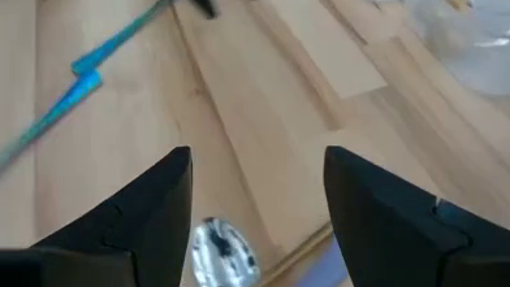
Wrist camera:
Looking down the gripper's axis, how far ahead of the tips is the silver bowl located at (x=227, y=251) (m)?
0.093
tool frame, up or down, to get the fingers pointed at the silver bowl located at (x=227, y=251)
down
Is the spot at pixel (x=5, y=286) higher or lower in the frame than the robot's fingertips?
lower
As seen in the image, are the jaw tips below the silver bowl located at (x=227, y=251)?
no
